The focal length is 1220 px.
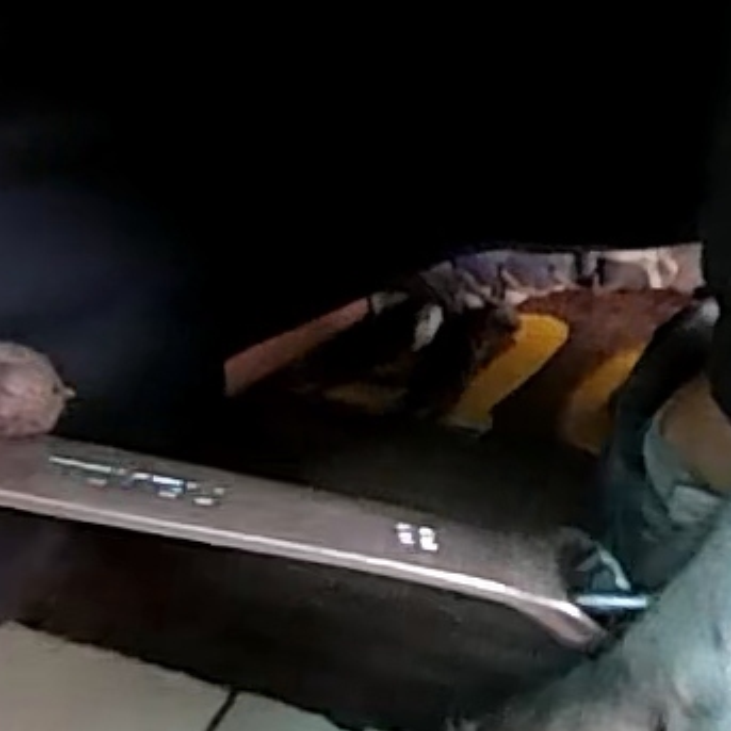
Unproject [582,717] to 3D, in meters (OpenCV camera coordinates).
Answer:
(0.052, 0.084, 0.282)

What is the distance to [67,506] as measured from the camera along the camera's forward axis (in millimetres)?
241

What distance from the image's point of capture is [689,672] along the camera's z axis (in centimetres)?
26.1

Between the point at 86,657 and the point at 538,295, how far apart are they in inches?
9.41

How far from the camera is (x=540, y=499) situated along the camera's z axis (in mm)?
518

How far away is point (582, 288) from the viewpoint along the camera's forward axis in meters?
0.51

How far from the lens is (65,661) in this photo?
0.44 m

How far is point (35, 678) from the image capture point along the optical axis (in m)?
0.44

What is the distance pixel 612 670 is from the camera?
27.6 centimetres

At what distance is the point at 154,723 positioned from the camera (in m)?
0.42

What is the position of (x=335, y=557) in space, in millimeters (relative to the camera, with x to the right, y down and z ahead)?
(-6, 42, 261)

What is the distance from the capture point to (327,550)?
0.857ft

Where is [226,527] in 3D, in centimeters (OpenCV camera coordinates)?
(-2.9, 3.4, 25.5)
